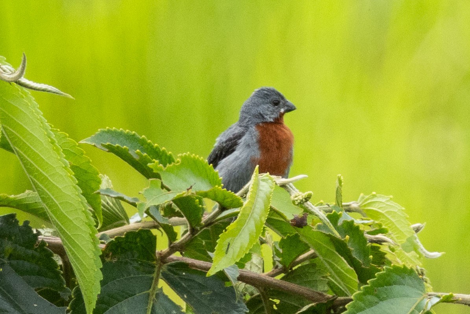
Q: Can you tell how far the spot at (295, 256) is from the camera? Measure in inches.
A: 16.7 in
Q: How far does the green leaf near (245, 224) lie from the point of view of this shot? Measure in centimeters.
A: 38.7 cm
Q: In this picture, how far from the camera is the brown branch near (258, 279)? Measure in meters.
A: 0.417 m
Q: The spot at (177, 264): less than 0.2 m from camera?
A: No
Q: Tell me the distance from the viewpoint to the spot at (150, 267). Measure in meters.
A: 0.414 m
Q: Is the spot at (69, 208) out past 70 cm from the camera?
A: No
